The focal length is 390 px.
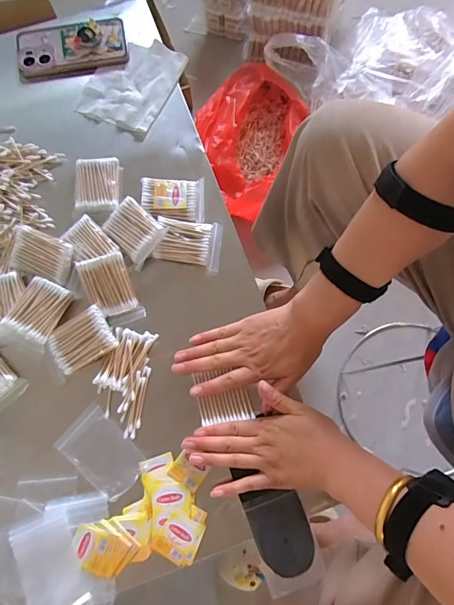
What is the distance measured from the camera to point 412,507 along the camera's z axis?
1.079 feet

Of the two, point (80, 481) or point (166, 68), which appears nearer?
point (80, 481)

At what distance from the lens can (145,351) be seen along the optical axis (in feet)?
1.558

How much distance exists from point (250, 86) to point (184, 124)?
508 mm

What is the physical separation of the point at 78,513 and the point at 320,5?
1.129 metres

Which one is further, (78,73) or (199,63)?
(199,63)

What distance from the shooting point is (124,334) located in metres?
0.473

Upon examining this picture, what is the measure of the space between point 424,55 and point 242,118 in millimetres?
440

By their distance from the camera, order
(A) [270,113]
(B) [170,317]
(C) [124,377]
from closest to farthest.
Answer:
(C) [124,377]
(B) [170,317]
(A) [270,113]

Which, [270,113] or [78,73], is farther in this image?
[270,113]

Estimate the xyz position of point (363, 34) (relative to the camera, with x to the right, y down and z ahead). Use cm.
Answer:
(33.0, -64.9, 93.9)

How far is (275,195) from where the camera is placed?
0.663 meters

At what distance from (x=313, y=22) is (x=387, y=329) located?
0.782 metres

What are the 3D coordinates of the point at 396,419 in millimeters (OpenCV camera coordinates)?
(389, 269, 891)

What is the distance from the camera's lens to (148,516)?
435 millimetres

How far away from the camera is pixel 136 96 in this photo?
562 mm

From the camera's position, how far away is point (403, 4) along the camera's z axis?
49.05 inches

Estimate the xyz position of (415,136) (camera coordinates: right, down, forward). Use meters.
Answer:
(0.205, -0.182, 0.424)

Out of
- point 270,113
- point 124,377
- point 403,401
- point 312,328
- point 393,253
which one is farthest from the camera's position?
point 270,113

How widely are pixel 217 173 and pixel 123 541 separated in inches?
30.30

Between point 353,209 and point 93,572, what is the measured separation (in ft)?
1.671

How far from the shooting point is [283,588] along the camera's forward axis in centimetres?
42.5

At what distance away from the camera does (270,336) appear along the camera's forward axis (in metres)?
0.450
